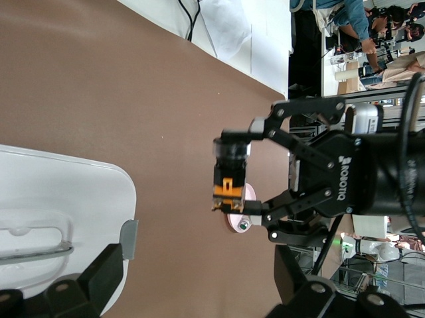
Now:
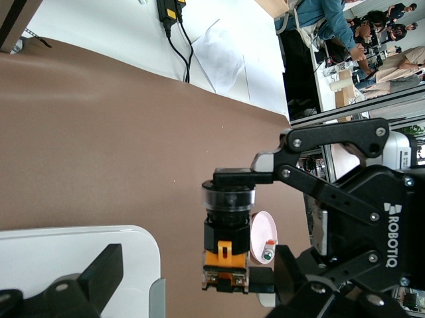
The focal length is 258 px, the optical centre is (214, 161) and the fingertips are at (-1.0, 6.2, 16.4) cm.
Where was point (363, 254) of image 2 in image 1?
[321, 190]
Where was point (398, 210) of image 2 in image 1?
[349, 161]
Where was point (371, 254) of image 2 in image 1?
[327, 190]
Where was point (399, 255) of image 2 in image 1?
[347, 192]
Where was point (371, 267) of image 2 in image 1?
[326, 199]
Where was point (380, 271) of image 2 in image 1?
[333, 203]
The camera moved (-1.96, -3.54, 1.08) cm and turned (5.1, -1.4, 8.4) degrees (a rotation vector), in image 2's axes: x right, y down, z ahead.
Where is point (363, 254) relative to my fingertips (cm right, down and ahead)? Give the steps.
Same point in image 1: (321, 190)
Lens distortion: small
Corrected for the turn = (321, 190) rotated by (-5.1, 1.4, -8.4) degrees = (335, 197)
Disparity in y = 197 - 254 = -57 px
Pixels from centre = 197 - 161 = 36 px
Depth = (focal length × move down - pixels from centre × move ahead) / disparity = (258 × (-3.54) - 36 × 1.08) / (-57) = (-913.32 - 38.88) / (-57) = -952.2 / (-57) = 16.7 cm
Right of the camera = (x - centre x) × depth / focal length = (363 - 214) × 16.7 / 258 = 9.6 cm
Down from the camera = (y - centre y) × depth / focal length = (254 - 161) × 16.7 / 258 = 6.0 cm
Offset = (right, down, depth) - fingertips = (9.6, 6.0, 16.7) - (-1.0, 6.2, 16.4) = (10.6, -0.2, 0.3) cm
Would closing now pinch that exact spot? no
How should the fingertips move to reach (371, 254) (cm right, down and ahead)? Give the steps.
Same point in image 1: (327, 190)
Lens distortion: small
Corrected for the turn = (327, 190) rotated by (-5.1, 1.4, -8.4) degrees = (341, 196)
Disparity in y = 196 - 254 = -58 px
Pixels from centre = 196 - 161 = 35 px
Depth = (focal length × move down - pixels from centre × move ahead) / disparity = (258 × (-3.54) - 35 × 1.08) / (-58) = (-913.32 - 37.8) / (-58) = -951.12 / (-58) = 16.4 cm
Right of the camera = (x - centre x) × depth / focal length = (371 - 214) × 16.4 / 258 = 10.0 cm
Down from the camera = (y - centre y) × depth / focal length = (254 - 161) × 16.4 / 258 = 5.9 cm
Offset = (right, down, depth) - fingertips = (10.0, 5.9, 16.4) - (-1.0, 6.2, 16.4) = (11.0, -0.3, 0.0) cm
Would closing now pinch that exact spot? no
